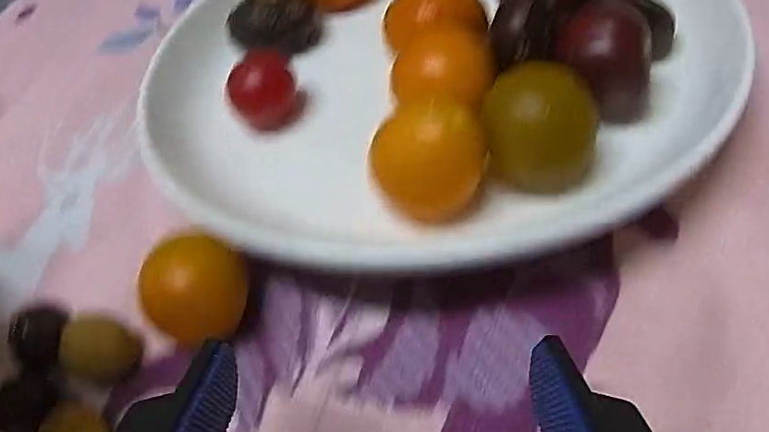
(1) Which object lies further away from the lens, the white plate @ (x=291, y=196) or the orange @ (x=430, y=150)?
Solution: white plate
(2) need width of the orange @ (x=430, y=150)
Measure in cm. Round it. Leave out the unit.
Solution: 3
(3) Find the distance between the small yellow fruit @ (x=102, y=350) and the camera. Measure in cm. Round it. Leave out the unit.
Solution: 17
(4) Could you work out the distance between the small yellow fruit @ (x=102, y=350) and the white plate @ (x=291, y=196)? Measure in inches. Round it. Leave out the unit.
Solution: 3
